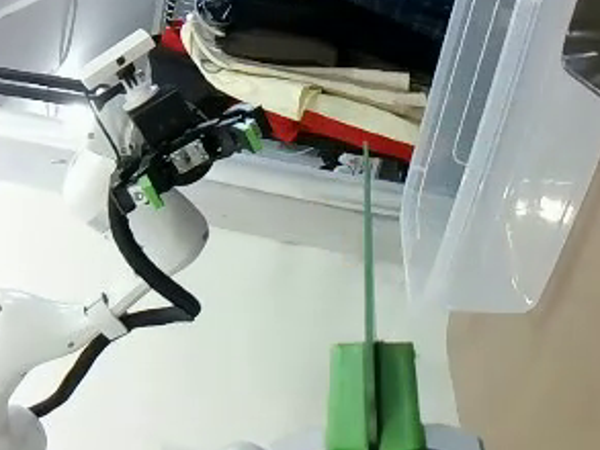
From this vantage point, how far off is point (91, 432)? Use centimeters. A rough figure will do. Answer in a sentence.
From the viewpoint of this photo, point (91, 432) is 226 cm away.
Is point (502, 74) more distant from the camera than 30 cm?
Yes
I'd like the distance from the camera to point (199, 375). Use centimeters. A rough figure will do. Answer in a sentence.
Point (199, 375) lies at roughly 210 cm from the camera.
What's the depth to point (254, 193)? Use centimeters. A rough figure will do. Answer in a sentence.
The distance between the lens and point (254, 193) is 209 cm.
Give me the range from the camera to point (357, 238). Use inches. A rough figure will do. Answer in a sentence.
Point (357, 238) sits 78 in from the camera.
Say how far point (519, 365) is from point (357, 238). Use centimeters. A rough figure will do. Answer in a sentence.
The segment joining point (519, 365) and point (357, 238) has a length of 137 cm.
